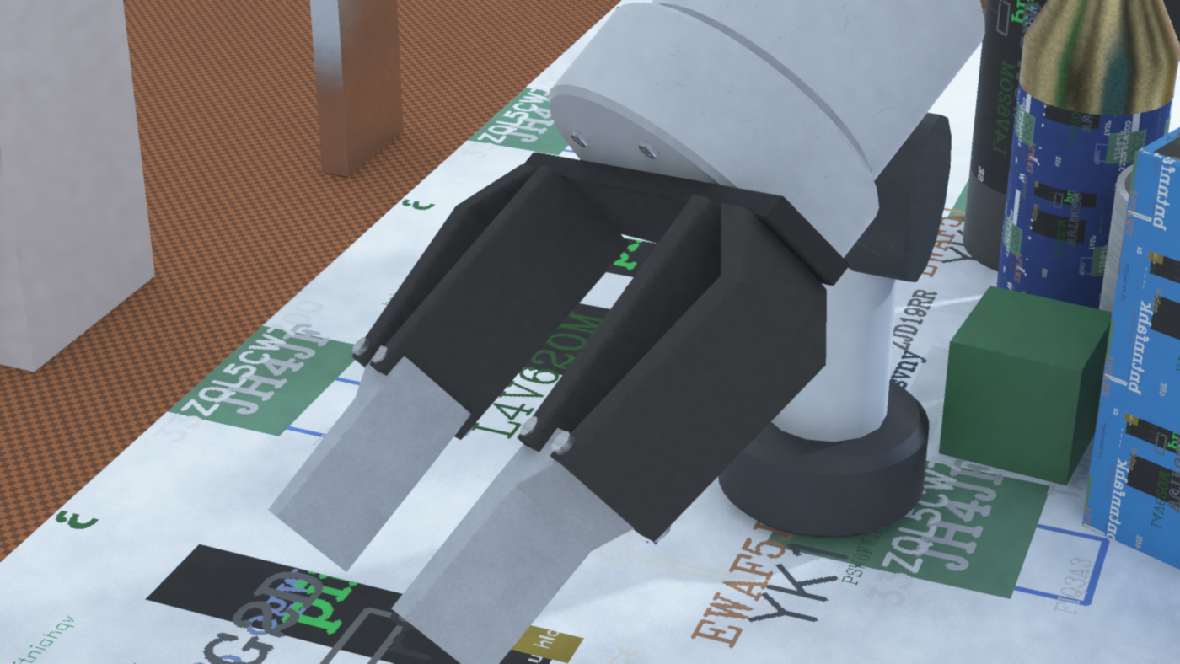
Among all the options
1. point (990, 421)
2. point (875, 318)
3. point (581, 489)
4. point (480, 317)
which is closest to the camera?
point (581, 489)

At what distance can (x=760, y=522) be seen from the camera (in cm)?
77.9

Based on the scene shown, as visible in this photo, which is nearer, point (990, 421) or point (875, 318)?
point (875, 318)

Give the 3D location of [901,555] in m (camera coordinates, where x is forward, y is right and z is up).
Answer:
(0.764, 0.116, -0.083)

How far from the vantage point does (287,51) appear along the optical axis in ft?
12.139

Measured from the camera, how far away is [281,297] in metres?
2.881

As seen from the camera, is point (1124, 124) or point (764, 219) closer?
point (764, 219)

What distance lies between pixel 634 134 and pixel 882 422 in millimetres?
370

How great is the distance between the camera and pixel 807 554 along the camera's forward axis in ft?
2.507

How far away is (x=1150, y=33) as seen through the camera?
0.830 m

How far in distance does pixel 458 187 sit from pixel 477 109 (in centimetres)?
244.3

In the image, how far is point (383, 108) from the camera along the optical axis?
329.6cm

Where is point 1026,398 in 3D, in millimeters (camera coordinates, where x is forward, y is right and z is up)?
(795, 169, -26)

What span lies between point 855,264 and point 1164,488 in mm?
142

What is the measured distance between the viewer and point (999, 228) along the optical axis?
3.131ft

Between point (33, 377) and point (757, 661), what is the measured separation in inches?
83.76

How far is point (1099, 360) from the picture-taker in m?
0.809
